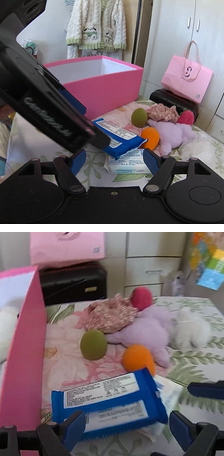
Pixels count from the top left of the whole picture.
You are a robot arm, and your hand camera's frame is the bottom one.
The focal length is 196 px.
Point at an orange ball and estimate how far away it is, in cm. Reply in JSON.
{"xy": [138, 360], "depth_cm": 25.9}
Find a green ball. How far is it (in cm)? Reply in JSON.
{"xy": [94, 345], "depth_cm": 27.2}
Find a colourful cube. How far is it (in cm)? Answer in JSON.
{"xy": [215, 269], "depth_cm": 63.8}
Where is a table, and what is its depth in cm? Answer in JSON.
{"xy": [201, 361], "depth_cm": 30.5}
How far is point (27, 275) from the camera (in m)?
0.262
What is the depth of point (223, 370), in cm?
29.7
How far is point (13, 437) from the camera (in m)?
0.078
